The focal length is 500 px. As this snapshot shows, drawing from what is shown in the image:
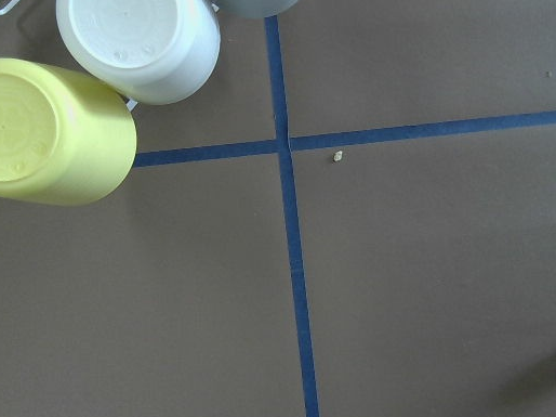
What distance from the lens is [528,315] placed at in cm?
38.4

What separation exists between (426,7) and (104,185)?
0.868 feet

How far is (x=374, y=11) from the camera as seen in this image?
0.364 metres

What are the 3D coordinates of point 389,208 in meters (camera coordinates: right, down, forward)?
(0.083, 0.000, 0.372)

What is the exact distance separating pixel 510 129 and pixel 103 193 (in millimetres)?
293

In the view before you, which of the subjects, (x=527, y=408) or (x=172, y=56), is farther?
(x=527, y=408)

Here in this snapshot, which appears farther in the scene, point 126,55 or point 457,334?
point 457,334

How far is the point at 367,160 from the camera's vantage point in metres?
0.369

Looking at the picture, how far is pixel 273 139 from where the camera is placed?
36.4cm

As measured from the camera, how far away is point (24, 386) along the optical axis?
0.361m

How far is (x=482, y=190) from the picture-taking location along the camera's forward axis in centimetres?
37.7

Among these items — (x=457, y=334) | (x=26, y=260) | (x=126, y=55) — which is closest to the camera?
(x=126, y=55)

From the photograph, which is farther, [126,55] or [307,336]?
[307,336]

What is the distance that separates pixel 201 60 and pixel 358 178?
6.64 inches

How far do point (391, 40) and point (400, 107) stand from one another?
4.9 centimetres

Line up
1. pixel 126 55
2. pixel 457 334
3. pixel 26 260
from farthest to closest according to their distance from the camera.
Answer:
pixel 457 334, pixel 26 260, pixel 126 55

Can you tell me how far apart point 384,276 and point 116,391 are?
213mm

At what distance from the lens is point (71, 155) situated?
20.8 cm

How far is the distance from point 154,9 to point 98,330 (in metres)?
0.245

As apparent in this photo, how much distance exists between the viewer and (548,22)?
37.3 cm

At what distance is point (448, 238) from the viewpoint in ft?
1.236

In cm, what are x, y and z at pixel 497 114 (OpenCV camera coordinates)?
(16.4, -7.0, 37.4)

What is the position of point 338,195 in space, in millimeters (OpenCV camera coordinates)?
(44, -10, 369)
